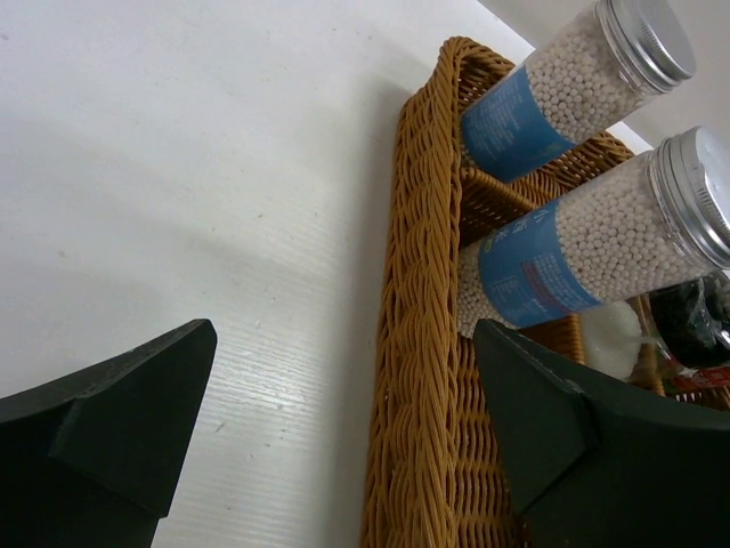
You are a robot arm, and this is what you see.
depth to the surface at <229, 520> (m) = 0.185
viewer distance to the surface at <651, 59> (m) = 0.202
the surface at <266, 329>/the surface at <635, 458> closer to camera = surface at <635, 458>
